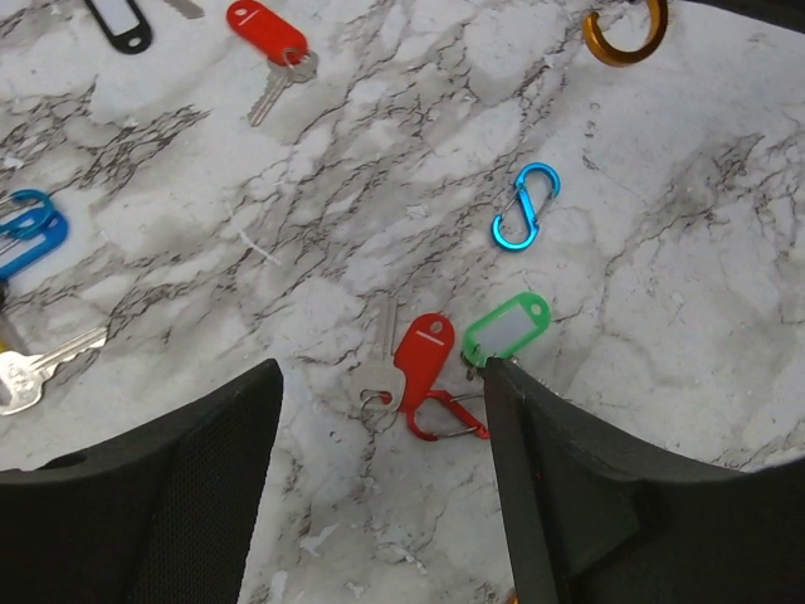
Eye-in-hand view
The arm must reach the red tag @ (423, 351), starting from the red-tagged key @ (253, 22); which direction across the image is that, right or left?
right

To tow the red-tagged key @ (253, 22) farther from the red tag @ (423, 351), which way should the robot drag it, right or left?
left

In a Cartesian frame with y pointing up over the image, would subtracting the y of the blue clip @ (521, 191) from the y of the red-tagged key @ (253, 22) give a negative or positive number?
positive

